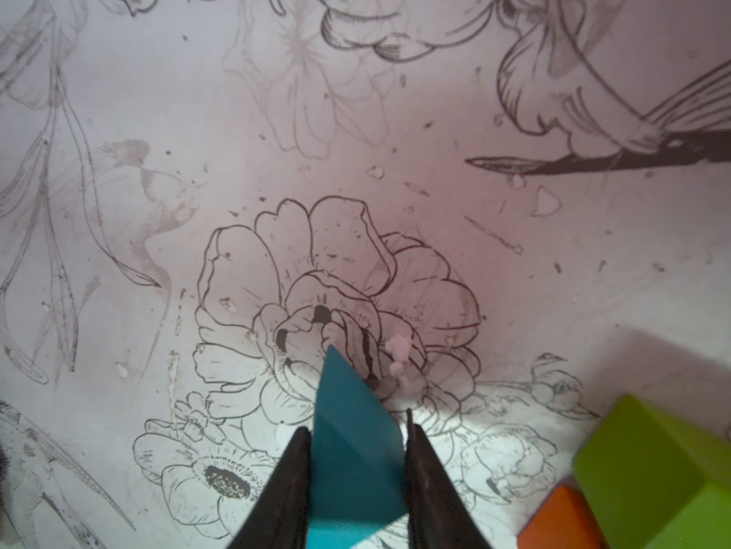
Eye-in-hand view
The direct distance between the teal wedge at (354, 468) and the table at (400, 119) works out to 0.091 meters.
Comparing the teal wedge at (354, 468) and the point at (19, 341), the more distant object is the point at (19, 341).
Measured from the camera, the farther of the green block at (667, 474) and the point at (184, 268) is the point at (184, 268).
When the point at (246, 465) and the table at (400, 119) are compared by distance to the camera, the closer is the table at (400, 119).
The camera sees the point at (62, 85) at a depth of 0.107 meters.
